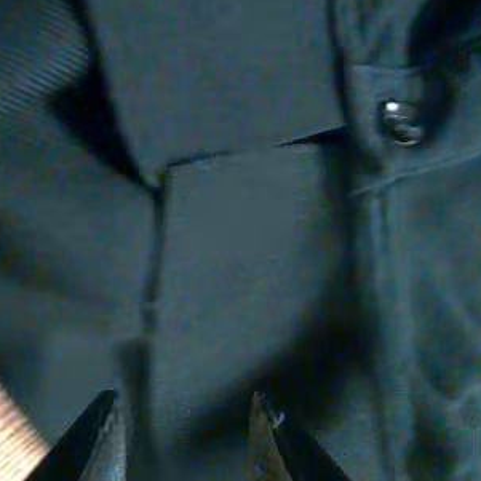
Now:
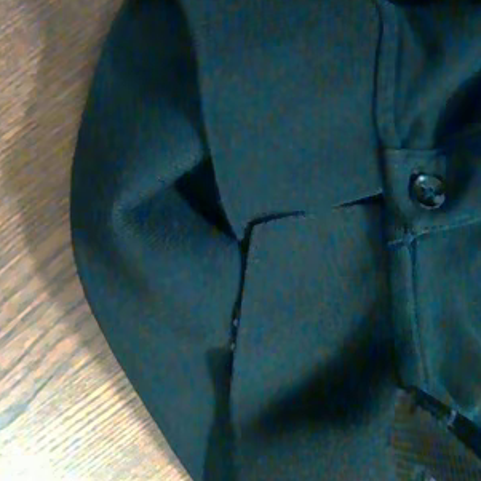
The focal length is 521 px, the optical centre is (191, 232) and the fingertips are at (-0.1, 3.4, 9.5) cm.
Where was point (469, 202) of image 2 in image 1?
[452, 136]
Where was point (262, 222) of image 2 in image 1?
[184, 164]
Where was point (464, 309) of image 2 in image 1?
[444, 276]
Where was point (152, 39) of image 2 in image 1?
out of view
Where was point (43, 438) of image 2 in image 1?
out of view
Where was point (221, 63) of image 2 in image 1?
out of view
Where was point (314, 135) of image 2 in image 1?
[251, 41]
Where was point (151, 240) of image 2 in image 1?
[15, 182]
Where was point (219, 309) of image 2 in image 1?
[127, 286]
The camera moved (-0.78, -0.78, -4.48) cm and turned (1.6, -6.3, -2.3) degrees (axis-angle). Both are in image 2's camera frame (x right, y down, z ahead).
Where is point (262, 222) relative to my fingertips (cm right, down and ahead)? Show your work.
Match in image 1: (184, 164)
Lens distortion: small
Without the rotation = (184, 164) rotated by (-1.6, 6.3, 2.3) degrees = (244, 179)
Parallax in y = 179 - 222 = -43 px
Pixels from centre = 179 - 232 = -53 px
Depth = (focal length · move down - pixels from centre · move ahead) / parallax = (521 · (-0.78) - (-53) · (-4.48)) / (-43) = (-406.38 - 237.44) / (-43) = -643.82 / (-43) = 15.0 cm
Right of the camera = (x - centre x) · depth / focal length = (262 - 191) · 15.0 / 521 = 2.0 cm
Down from the camera = (y - centre y) · depth / focal length = (222 - 232) · 15.0 / 521 = -0.3 cm
From the fingertips = (right, down, depth) - fingertips = (2.0, -0.3, 15.0) - (-0.1, 3.4, 9.5) = (2.1, -3.7, 5.5) cm
Would closing now pinch that exact spot? no
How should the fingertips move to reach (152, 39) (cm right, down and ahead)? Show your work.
Match in image 1: out of view, so can't triangulate
Depth by eye ≈ 14.4 cm
Right of the camera = (x - centre x) · depth / focal length = (152 - 191) · 14.4 / 521 = -1.1 cm
Down from the camera = (y - centre y) · depth / focal length = (39 - 232) · 14.4 / 521 = -5.3 cm
From the fingertips = (right, down, depth) - fingertips = (-1.1, -5.3, 14.4) - (-0.1, 3.4, 9.5) = (-1.0, -8.7, 4.9) cm
Would closing now pinch that exact spot? no
